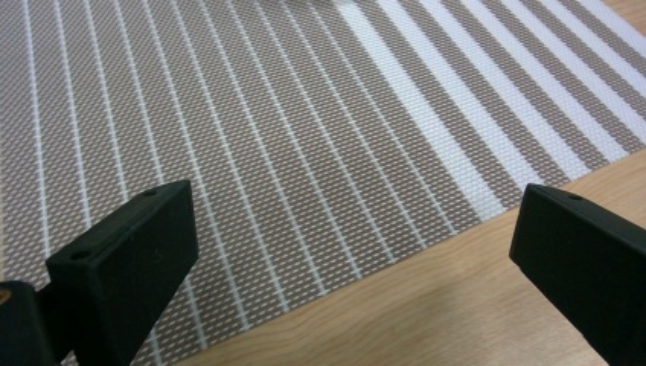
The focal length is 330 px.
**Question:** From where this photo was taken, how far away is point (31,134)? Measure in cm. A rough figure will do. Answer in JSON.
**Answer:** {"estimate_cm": 13}

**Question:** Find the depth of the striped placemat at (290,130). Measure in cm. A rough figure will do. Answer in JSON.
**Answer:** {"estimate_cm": 13}

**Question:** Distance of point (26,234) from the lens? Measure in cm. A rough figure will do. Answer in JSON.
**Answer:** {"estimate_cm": 11}

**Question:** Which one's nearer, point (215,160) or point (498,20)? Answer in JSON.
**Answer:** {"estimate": "point (215,160)"}

